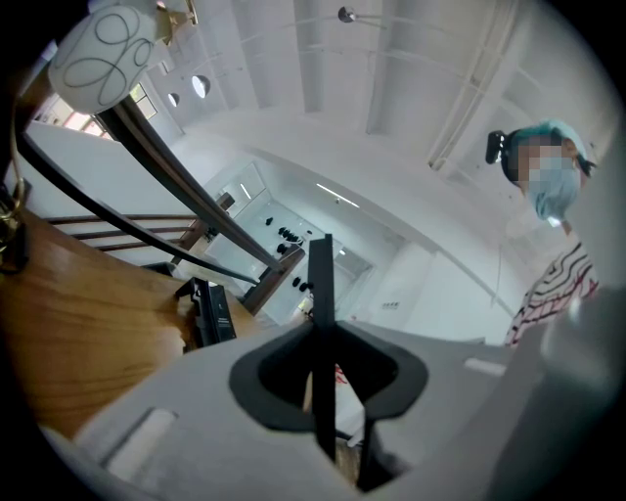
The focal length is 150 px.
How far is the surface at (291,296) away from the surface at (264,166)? 3.30m
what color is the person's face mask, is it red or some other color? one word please blue
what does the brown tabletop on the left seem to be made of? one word wood
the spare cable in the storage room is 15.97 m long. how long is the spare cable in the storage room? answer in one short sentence the spare cable is 15.97 m long.
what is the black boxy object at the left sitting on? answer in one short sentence it's sitting on the brown wooden surface.
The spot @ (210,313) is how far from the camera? 0.32m
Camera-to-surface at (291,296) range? 3.29m
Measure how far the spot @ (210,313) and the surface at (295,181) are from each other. 4.56m
